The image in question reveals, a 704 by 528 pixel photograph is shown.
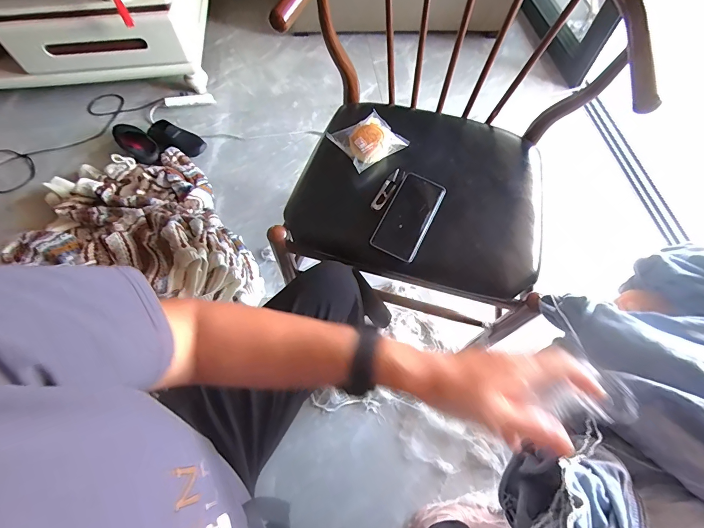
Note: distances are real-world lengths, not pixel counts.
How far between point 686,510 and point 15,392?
48.0 centimetres

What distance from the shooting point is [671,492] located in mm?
313

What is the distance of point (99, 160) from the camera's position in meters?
1.096

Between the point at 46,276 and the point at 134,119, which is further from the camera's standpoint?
the point at 134,119

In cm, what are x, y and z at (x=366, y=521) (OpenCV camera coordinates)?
(3.0, 54.1, 74.7)

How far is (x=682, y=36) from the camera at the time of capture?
1127 millimetres

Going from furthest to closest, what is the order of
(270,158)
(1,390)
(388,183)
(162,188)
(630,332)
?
1. (270,158)
2. (162,188)
3. (388,183)
4. (630,332)
5. (1,390)

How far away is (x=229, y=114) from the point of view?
4.112ft

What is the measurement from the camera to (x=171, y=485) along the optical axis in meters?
0.229

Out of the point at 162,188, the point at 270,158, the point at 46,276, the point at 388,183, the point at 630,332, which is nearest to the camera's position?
the point at 46,276

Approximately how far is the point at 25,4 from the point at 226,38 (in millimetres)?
613

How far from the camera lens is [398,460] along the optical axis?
793mm

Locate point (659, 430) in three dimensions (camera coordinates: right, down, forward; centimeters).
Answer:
(27.8, 15.1, 32.2)

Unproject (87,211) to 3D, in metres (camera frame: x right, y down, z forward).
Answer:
(-0.718, -0.142, 0.966)

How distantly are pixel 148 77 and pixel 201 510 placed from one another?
4.343 ft

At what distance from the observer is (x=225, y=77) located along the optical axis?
132.6 cm

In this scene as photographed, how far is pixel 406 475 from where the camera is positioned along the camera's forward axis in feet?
2.561

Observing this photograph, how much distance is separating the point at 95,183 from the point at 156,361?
982 millimetres

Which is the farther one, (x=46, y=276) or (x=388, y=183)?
(x=388, y=183)

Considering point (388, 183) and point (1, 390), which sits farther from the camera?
point (388, 183)

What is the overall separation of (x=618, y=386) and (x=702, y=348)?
9.1cm

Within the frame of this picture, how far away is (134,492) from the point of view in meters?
0.207

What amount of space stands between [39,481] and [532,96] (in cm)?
167.4
